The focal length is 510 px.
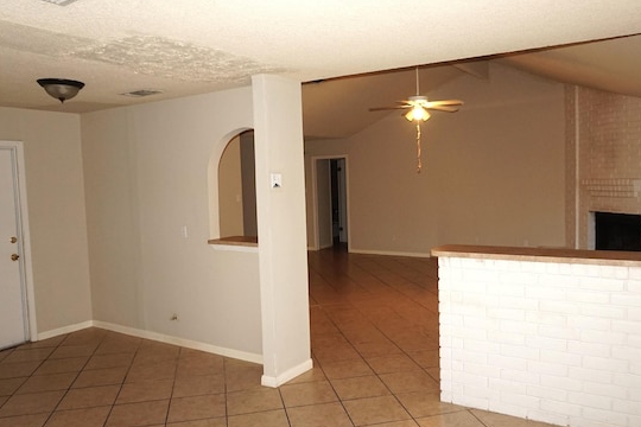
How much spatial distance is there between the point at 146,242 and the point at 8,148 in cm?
164

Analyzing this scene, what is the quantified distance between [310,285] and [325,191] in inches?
158

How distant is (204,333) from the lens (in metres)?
4.64

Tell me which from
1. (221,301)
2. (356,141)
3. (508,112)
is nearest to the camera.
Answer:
(221,301)

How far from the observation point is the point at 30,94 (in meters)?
4.32

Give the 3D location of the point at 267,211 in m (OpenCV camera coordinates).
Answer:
(-0.38, -0.01, 3.71)

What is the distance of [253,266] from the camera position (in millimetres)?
4214

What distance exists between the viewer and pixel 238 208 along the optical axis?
6.35 meters

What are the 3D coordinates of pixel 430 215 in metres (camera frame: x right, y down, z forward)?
(2.03, 0.03, 9.27)

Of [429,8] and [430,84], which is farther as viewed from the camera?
[430,84]

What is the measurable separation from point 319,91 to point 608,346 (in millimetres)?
5416

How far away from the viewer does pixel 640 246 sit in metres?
6.20

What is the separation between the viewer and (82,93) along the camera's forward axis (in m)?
4.26

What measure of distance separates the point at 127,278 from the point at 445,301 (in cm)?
341

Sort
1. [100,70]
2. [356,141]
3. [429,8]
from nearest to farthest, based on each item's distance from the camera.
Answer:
[429,8]
[100,70]
[356,141]

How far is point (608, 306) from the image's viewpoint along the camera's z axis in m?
2.81

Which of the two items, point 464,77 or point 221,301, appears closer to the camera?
point 221,301

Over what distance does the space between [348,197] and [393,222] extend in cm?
115

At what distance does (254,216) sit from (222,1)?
331 inches

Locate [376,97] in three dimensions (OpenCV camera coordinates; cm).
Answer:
(94, -193, 838)

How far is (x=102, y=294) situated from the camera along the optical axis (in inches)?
220

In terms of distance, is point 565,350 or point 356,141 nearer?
point 565,350

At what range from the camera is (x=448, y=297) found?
10.9 feet
